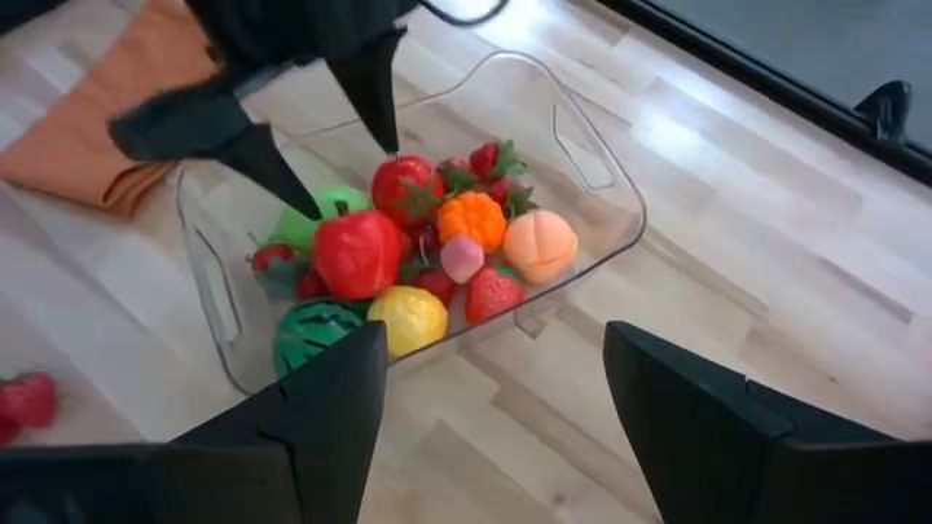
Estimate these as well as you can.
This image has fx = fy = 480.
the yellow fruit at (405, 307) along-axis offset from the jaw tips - 18 cm
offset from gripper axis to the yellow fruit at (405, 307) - Left by 5 cm and down by 8 cm
